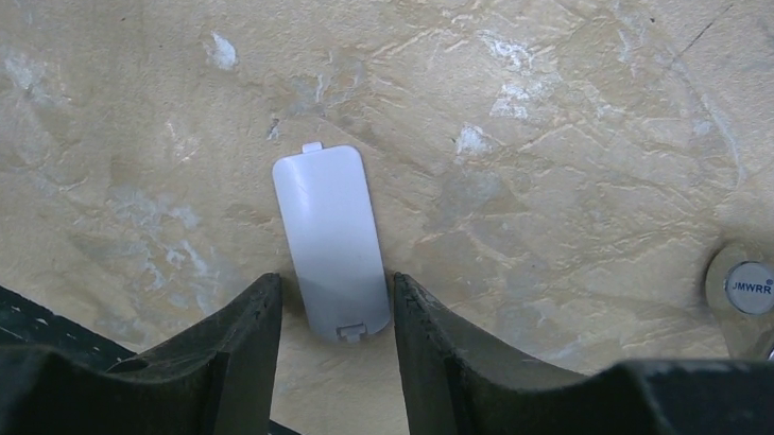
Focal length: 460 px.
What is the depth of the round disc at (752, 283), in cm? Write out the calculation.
Physical size: about 1.5 cm
Edges: (752, 261), (752, 314)
Size in pixels = 314 - 261 = 53 px
Distance = focal length * physical size / size in pixels = 460 * 1.5 / 53 = 13.0 cm
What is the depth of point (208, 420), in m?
0.062
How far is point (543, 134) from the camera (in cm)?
13.6
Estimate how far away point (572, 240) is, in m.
0.146
